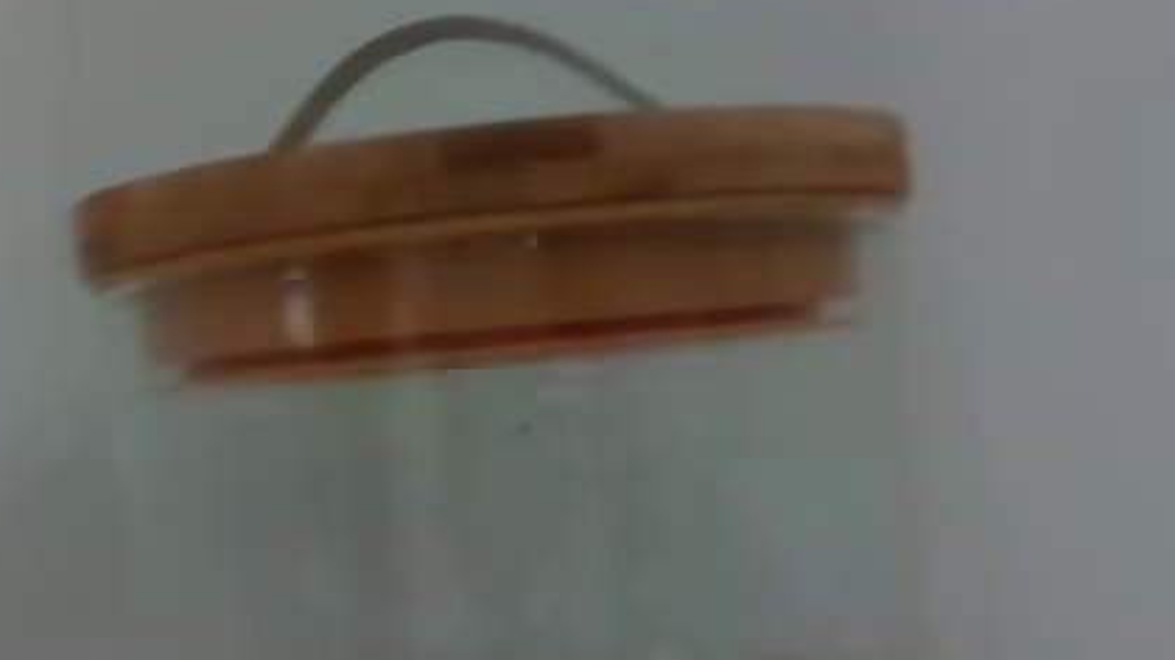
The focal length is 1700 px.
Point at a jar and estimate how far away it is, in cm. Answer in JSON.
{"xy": [628, 303], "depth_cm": 25.2}
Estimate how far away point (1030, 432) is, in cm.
50.6
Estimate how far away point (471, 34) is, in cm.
43.6
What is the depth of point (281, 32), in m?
0.42
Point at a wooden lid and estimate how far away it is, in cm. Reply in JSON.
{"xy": [714, 160], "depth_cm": 24.7}
